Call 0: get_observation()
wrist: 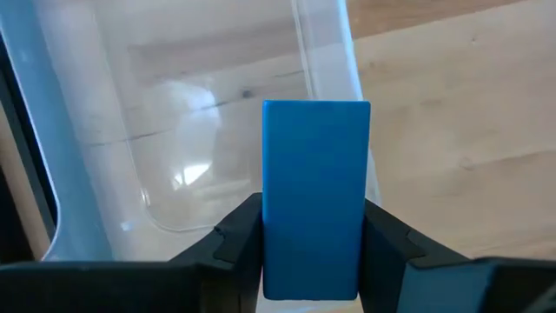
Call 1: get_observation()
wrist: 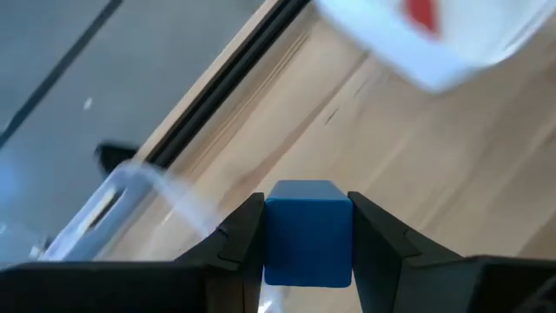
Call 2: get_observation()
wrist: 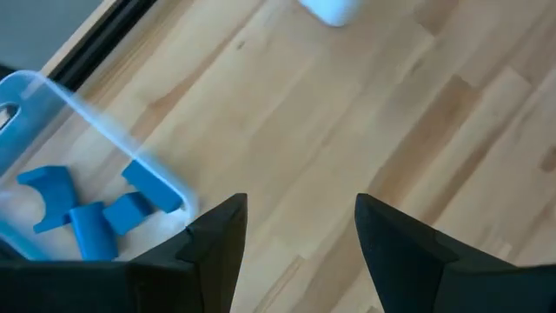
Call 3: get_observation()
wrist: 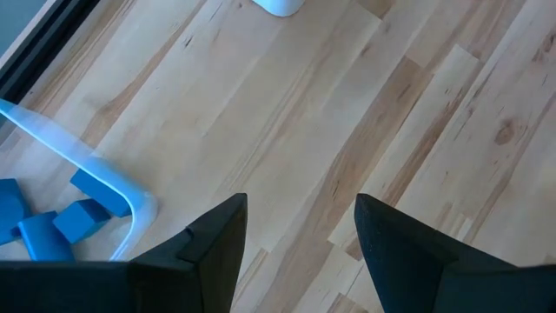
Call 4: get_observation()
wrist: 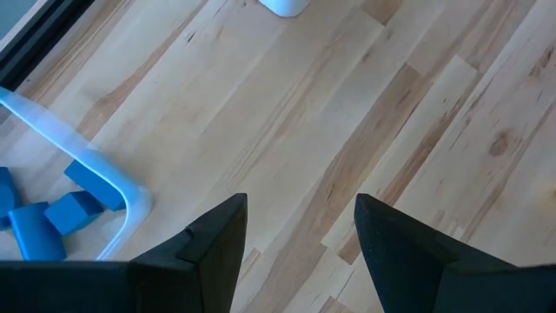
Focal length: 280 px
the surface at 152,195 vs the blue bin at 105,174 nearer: the blue bin at 105,174
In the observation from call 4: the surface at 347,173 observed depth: 12.7 inches
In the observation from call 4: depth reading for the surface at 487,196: 13.1 inches
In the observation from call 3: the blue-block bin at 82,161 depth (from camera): 10.0 inches
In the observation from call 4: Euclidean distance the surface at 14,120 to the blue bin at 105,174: 6.0 inches
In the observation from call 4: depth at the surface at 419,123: 13.1 inches
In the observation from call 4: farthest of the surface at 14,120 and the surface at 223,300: the surface at 14,120
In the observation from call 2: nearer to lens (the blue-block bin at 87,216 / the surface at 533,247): the blue-block bin at 87,216
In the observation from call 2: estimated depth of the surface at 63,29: 12.0 inches
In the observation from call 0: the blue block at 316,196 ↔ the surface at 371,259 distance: 0.9 inches
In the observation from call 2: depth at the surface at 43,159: 12.1 inches
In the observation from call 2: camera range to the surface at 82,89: 12.3 inches
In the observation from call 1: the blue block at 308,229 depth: 3.5 inches
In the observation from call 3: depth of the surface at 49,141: 9.7 inches
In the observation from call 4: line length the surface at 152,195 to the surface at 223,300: 10.1 inches
